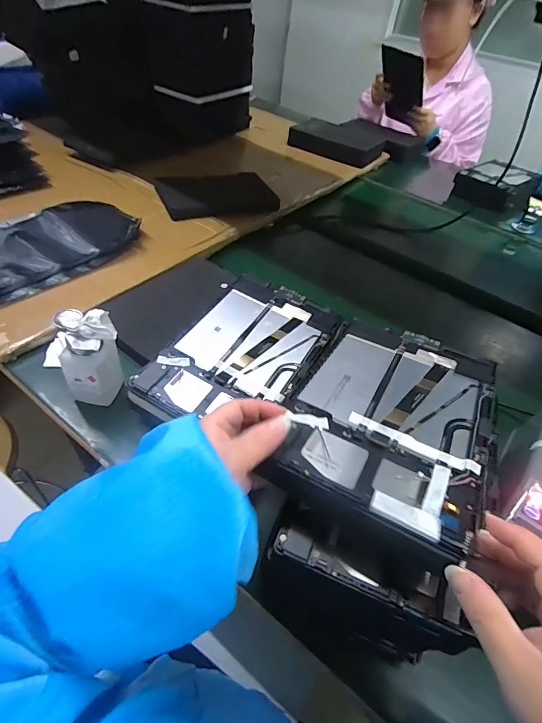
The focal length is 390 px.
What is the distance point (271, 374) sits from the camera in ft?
1.43

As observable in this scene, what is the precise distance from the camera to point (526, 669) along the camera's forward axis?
0.604 ft

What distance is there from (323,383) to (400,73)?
1.34 meters

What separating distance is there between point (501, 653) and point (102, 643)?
8.33 inches

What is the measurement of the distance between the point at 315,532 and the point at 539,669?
0.14m

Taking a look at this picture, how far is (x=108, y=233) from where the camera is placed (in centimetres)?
72.5

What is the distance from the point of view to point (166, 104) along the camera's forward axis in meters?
1.12

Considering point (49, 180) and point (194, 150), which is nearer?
point (49, 180)

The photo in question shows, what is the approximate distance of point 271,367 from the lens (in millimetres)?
443

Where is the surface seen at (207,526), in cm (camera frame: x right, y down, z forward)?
(-3.7, 9.6, 21.6)

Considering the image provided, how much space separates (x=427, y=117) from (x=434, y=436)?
1.34 metres

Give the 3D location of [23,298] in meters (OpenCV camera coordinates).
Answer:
(-0.389, -0.096, 0.599)

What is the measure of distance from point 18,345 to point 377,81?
1.37m

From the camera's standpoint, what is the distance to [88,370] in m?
0.46

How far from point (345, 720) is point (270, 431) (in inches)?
34.33

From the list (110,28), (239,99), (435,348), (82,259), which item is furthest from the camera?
(239,99)

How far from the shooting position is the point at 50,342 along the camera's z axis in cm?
55.3

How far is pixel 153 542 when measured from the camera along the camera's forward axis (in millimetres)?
212

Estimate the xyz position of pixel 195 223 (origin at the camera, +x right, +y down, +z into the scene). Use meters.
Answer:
(-0.154, -0.269, 0.796)

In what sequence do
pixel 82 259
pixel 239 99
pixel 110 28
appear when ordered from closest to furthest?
pixel 82 259, pixel 110 28, pixel 239 99

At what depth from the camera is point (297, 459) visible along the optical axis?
26.6 cm

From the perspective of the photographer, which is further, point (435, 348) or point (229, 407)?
point (435, 348)

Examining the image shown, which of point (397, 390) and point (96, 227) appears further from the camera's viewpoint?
point (96, 227)
